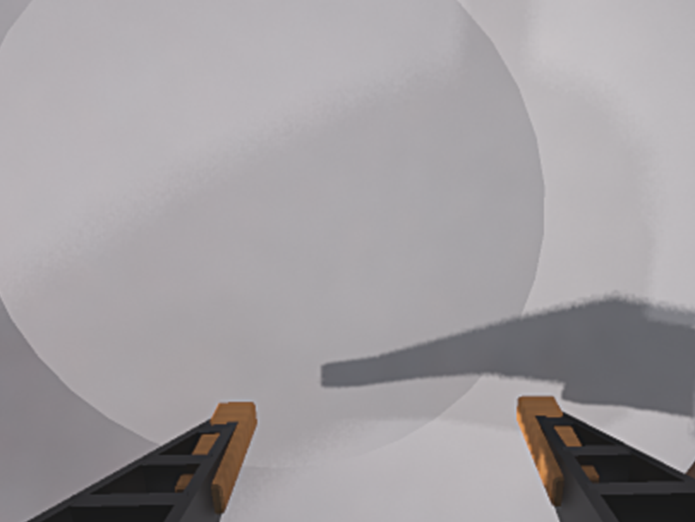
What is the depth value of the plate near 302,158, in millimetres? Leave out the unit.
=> 122
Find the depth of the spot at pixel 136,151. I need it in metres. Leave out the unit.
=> 0.124
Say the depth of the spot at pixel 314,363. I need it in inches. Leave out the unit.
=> 5.5
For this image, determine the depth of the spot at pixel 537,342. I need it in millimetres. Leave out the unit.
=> 132
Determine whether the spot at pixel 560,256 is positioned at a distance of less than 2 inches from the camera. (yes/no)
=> no
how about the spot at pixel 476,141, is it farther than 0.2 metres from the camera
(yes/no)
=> no
